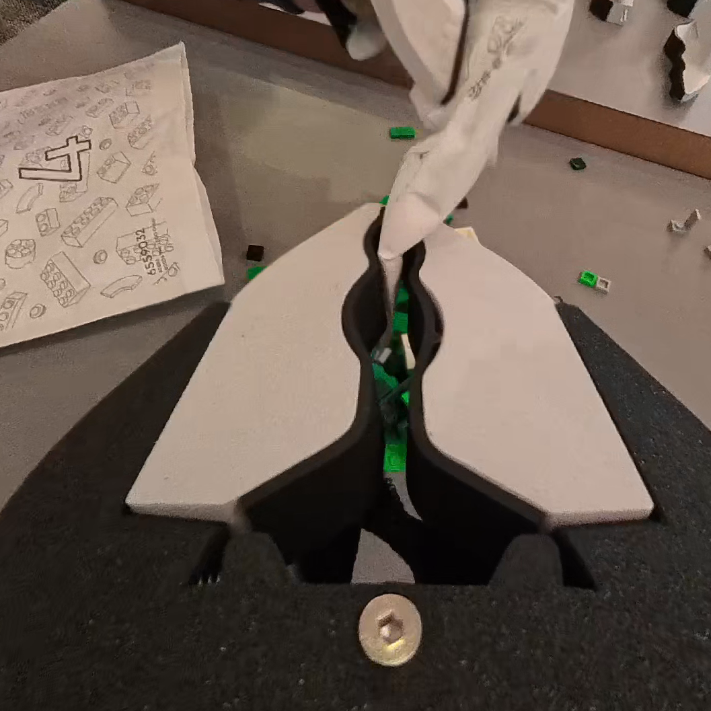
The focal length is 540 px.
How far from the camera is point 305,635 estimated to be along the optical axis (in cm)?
5.5

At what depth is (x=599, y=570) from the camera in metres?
0.061

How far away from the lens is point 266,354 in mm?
87

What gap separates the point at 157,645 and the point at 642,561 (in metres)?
0.049

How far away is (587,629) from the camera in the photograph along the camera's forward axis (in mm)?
53

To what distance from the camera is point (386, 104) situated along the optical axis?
0.350 meters

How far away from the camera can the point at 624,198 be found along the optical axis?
31.8cm

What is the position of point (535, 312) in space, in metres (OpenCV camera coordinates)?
(0.031, -0.008, 0.091)

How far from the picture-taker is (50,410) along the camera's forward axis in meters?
0.259

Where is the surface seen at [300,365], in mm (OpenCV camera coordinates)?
(-8, 0, 85)

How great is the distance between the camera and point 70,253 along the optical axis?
274 millimetres

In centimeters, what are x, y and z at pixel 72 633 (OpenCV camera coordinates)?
(-2.7, 2.5, 6.0)

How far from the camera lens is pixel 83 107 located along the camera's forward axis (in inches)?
11.95
